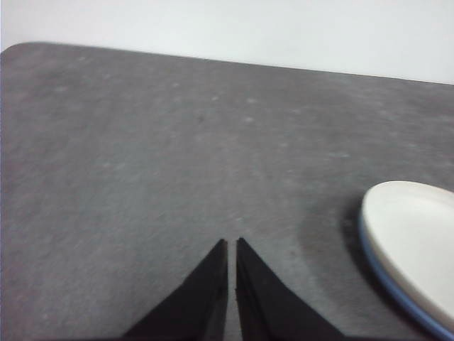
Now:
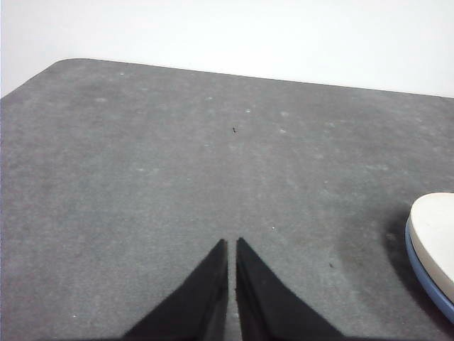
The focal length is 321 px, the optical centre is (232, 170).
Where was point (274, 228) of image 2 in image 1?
[239, 219]
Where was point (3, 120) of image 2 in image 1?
out of view
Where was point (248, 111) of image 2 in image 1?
[215, 98]
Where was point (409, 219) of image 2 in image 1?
[364, 208]
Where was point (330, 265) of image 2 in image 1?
[292, 253]
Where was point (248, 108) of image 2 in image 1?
[215, 95]
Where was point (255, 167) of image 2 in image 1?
[222, 158]
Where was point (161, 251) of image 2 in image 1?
[129, 248]
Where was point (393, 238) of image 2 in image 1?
[350, 224]
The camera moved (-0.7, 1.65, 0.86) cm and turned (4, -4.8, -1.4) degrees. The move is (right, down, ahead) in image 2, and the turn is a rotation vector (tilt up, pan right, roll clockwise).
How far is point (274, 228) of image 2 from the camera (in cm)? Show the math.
Same point in image 1: (239, 219)
Lens distortion: small
Without the rotation = (239, 219) rotated by (-4, 4.8, 1.4) degrees = (265, 243)
Parallax in y = 243 - 228 = 15 px
Pixels from centre = 243 - 170 = 73 px
Depth = (focal length × move down - pixels from centre × move ahead) / parallax = (321 × 1.65 - 73 × 0.86) / 15 = (529.65 - 62.78) / 15 = 466.87 / 15 = 31.1 cm
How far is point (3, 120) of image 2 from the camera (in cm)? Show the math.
Same point in image 1: out of view, so can't triangulate
Depth ≈ 41.9 cm
